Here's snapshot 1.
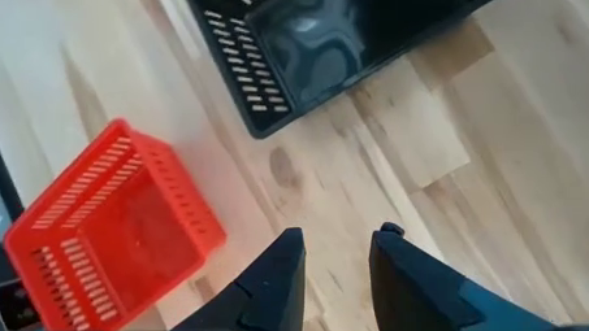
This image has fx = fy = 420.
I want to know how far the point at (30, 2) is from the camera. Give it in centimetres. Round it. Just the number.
39
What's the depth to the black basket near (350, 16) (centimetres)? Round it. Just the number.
27
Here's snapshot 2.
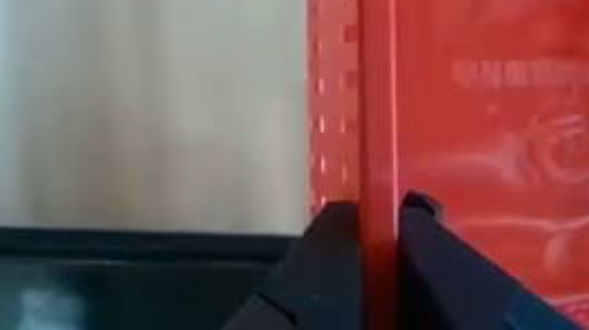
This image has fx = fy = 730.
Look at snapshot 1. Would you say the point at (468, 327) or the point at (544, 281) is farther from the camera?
point at (544, 281)
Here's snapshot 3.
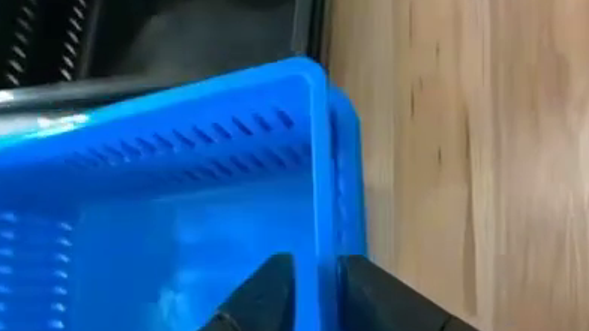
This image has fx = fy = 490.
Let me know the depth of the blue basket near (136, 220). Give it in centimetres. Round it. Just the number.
23
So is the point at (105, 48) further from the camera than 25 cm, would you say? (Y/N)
Y
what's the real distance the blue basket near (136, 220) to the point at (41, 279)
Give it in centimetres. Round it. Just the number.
5
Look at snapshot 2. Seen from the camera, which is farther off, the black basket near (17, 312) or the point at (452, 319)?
black basket near (17, 312)
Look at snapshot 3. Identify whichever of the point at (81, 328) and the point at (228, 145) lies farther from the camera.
point at (81, 328)
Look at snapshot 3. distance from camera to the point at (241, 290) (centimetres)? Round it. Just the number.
8
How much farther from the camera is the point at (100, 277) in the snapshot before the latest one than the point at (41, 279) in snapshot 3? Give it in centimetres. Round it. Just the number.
5
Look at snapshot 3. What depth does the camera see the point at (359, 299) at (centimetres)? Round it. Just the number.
9
